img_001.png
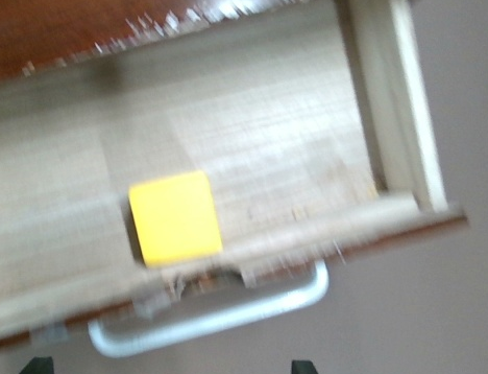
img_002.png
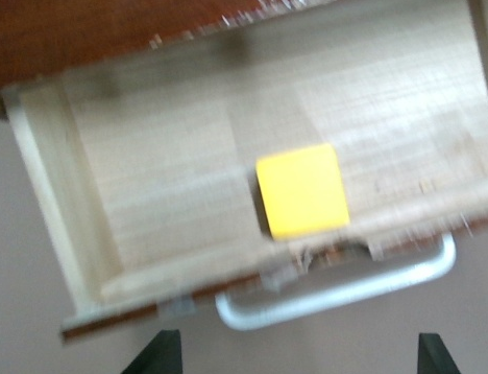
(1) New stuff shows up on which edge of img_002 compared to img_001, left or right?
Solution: Left
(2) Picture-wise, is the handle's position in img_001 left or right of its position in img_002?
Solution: Left
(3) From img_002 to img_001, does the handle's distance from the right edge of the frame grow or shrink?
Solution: Grow
